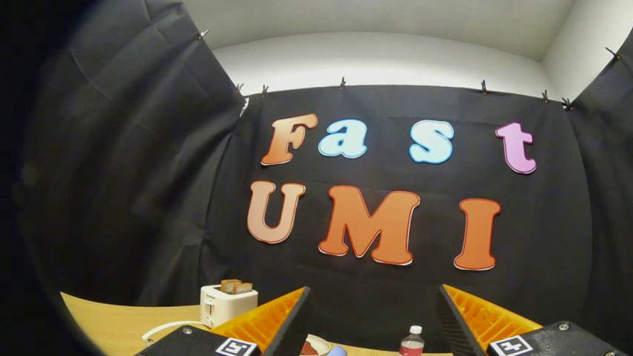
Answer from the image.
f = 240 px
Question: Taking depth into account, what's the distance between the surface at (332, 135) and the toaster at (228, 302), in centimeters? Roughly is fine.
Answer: 85

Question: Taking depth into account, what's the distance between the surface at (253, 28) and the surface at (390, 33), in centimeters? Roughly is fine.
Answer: 145

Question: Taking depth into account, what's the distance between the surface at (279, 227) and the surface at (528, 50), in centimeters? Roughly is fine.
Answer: 283

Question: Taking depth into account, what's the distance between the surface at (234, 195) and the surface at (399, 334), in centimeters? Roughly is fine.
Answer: 97

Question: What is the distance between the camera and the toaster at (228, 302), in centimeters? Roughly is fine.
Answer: 58

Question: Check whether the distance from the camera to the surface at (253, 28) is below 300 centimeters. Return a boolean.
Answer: true

